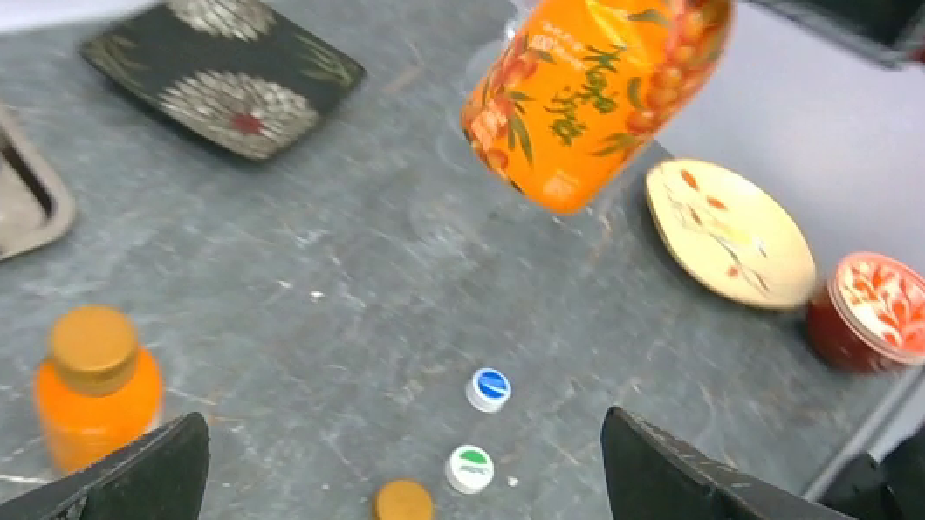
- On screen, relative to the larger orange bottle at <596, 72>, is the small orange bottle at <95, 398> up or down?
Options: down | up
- down
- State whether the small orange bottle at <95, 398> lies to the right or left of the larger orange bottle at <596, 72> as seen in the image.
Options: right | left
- left
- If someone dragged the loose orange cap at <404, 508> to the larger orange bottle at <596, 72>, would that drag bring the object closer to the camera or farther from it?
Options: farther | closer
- closer
